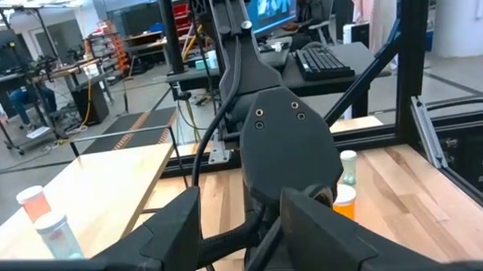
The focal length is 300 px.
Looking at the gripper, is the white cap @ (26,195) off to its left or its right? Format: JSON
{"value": "left"}
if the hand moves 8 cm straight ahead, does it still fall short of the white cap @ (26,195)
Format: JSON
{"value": true}
